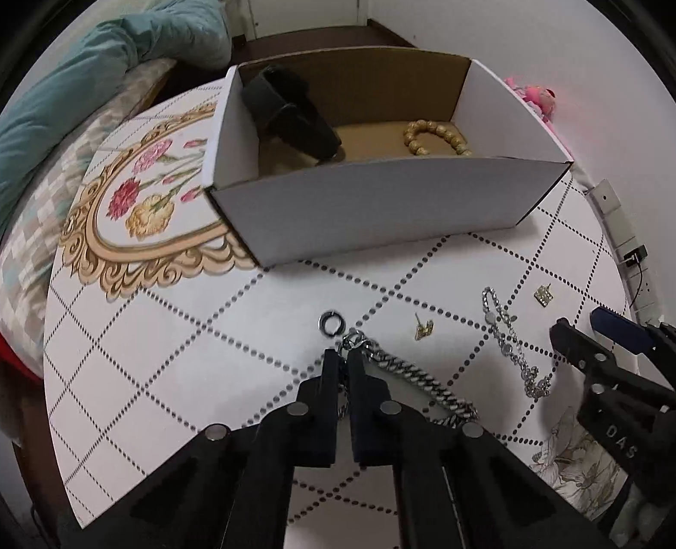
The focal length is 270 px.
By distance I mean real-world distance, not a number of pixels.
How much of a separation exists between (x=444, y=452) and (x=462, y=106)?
235mm

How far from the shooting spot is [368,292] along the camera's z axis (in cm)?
14.0

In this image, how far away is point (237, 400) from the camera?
0.392ft

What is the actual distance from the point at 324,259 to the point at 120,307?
14.9 cm

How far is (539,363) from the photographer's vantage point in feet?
0.40

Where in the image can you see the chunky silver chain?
(407, 376)

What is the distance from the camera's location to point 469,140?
178 mm

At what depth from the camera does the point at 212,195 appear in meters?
0.08

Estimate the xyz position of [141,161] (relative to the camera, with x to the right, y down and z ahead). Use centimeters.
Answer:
(-19.7, -11.6, 19.2)

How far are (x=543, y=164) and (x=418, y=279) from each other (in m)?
0.10

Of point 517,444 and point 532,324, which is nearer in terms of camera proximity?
point 517,444

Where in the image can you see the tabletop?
[166,352]

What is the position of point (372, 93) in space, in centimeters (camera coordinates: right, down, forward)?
(2.5, -13.6, 16.4)

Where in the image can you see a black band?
[290,118]

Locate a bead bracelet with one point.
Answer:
(436, 137)

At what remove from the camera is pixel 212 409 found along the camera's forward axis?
117 millimetres

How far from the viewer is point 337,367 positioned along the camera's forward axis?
0.11 metres

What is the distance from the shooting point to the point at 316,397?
8.8 cm

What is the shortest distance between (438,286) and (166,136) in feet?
0.93

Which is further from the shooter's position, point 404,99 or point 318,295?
point 404,99

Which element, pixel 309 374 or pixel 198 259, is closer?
pixel 309 374
